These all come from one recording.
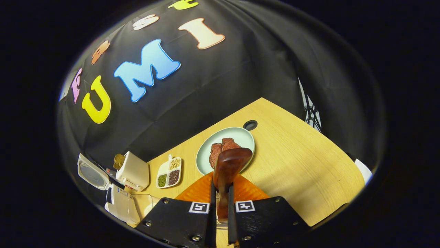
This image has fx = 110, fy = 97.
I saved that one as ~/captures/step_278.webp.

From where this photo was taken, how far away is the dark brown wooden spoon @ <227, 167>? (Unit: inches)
~2.8 inches
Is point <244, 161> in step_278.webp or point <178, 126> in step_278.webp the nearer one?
Point <244, 161> in step_278.webp
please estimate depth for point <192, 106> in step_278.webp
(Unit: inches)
~21.5 inches
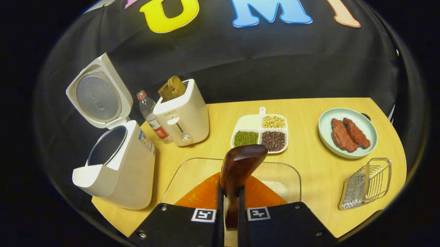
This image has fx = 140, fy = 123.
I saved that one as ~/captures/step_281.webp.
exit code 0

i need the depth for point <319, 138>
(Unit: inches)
~10.8 inches
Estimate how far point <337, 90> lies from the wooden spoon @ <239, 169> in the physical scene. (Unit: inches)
~26.2 inches
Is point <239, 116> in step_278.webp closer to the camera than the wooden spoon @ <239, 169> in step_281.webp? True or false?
False
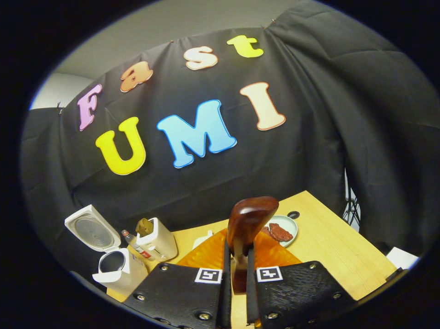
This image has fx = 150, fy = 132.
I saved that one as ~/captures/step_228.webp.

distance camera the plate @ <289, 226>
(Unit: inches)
~17.5 inches
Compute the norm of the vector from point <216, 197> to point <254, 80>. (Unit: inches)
~29.2 inches
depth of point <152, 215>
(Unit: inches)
~29.2 inches
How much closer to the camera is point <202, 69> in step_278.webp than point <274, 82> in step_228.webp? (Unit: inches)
6.9 inches
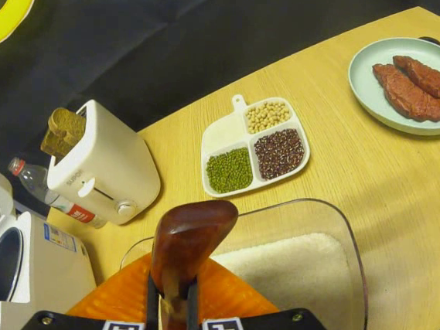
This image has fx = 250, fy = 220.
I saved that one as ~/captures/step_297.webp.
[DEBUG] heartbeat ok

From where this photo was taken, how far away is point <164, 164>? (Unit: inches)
~17.9 inches
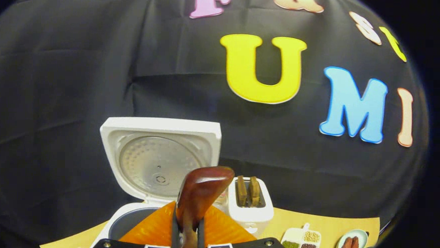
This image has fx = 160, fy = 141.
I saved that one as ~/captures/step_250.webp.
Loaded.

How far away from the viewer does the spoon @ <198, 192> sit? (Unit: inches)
~2.8 inches
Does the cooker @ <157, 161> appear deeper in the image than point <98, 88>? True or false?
False
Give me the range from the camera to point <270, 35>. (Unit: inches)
~20.3 inches
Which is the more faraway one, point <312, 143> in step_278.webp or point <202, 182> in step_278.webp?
Point <312, 143> in step_278.webp
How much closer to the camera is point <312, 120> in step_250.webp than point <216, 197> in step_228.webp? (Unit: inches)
8.6 inches
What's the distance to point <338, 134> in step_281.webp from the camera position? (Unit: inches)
~9.2 inches
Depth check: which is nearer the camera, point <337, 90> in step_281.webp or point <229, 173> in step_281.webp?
Point <229, 173> in step_281.webp
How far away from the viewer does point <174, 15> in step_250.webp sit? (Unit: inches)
~23.3 inches
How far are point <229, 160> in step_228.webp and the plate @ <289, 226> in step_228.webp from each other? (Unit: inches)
~17.4 inches
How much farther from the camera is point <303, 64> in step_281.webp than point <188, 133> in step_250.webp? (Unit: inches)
6.3 inches
